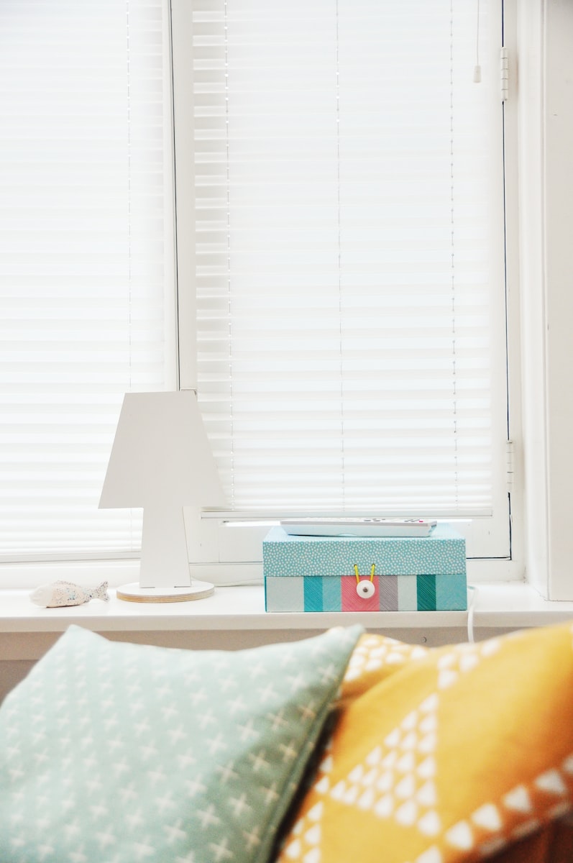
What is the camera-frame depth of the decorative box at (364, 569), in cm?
136.8
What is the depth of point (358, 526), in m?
1.42
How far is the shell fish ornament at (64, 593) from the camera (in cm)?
144.0
